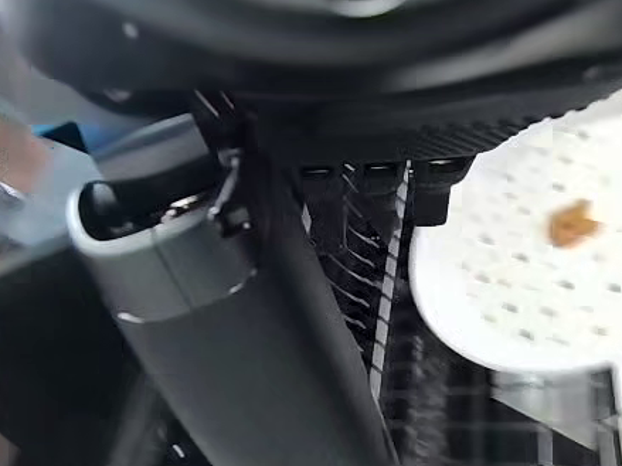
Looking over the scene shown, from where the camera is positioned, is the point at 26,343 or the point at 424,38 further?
the point at 26,343

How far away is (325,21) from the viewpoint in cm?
4.8

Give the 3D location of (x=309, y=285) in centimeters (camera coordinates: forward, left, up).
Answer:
(7.2, 0.0, -0.9)

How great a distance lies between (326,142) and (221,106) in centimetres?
1.9

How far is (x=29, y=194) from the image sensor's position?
6.62 inches

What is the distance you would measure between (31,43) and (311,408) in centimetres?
6.6

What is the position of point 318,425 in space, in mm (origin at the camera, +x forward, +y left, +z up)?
(77, -1, -36)

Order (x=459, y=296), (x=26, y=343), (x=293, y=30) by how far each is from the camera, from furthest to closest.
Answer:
1. (x=459, y=296)
2. (x=26, y=343)
3. (x=293, y=30)

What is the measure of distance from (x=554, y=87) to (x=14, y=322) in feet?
0.57

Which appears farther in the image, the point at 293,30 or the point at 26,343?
the point at 26,343

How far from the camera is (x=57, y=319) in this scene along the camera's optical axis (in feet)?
0.53

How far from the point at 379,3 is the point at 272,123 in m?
0.02

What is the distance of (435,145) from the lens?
7.1cm

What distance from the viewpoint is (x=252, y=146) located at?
65 millimetres

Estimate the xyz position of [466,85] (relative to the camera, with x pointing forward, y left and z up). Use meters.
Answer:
(0.054, -0.019, 0.018)

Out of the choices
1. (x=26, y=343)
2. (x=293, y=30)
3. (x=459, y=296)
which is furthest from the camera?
(x=459, y=296)

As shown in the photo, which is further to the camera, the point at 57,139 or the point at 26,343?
the point at 26,343

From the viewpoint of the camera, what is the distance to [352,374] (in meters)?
0.08

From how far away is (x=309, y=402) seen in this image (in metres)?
0.07

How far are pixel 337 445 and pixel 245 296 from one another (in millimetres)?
40

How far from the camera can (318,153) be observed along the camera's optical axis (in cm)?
7.4

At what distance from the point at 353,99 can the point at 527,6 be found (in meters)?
0.02

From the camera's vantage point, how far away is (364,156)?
7.5cm
